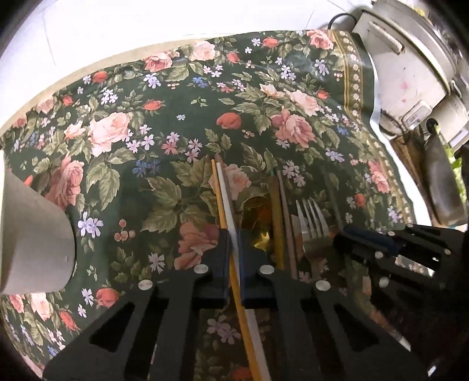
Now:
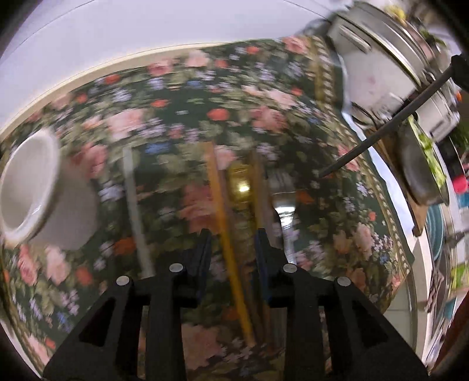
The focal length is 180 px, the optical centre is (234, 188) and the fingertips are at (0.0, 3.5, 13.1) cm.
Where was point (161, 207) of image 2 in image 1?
[150, 254]
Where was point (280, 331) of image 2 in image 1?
out of view
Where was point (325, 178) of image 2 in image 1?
[359, 207]
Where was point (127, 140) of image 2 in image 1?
[109, 155]
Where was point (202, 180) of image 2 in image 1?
[204, 216]
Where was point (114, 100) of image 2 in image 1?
[100, 102]
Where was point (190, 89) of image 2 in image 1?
[193, 88]
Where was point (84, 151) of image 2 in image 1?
[62, 167]
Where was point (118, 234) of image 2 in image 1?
[98, 283]
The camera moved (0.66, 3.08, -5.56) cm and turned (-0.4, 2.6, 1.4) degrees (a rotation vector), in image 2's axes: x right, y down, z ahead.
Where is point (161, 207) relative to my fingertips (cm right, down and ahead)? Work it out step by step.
Same point in image 1: (150, 254)
Lens distortion: too large to triangulate
Depth ≈ 17.2 cm
Right of the camera ≈ -7.5 cm
Down from the camera ≈ 1.9 cm
From the fingertips = (right, down, depth) - fingertips = (-7.5, 1.9, 17.2) - (0.0, 3.5, 13.1) = (-7.5, -1.6, 4.1) cm
If I closed now, would that point be between the fingertips? no
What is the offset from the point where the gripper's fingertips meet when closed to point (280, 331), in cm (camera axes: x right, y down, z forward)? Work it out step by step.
Same point in image 1: out of view, so can't triangulate
Depth ≈ 14.4 cm
Right of the camera ≈ 4.8 cm
Down from the camera ≈ 15.3 cm
From the fingertips = (right, down, depth) - fingertips = (4.8, 15.3, 14.4) - (0.0, 3.5, 13.1) = (4.8, 11.8, 1.3) cm
If I closed now, would that point be between the fingertips? no
